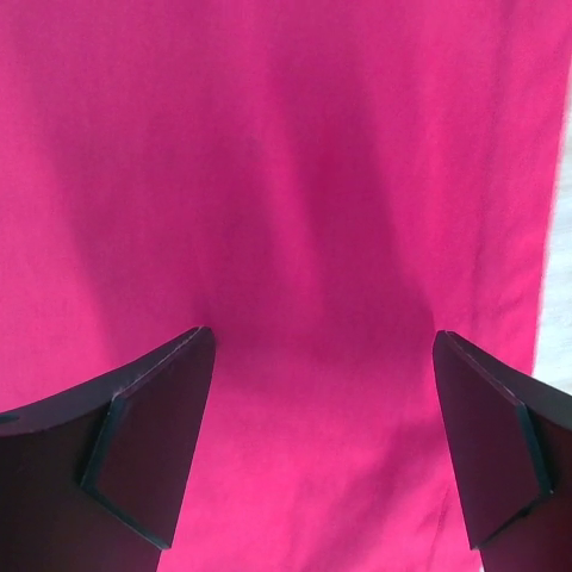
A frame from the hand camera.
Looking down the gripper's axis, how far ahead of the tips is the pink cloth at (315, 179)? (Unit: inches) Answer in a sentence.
Depth-wise, along the approach, the pink cloth at (315, 179) lies in front of the fingers by 1.3 in.

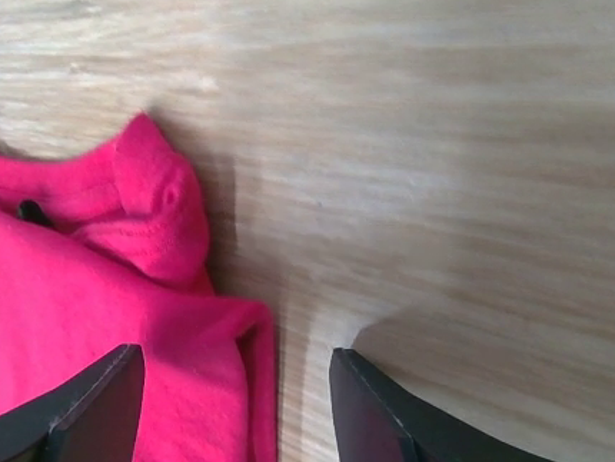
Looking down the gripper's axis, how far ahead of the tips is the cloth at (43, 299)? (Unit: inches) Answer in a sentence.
Depth-wise, along the approach, the cloth at (43, 299) lies in front of the fingers by 1.9 in.

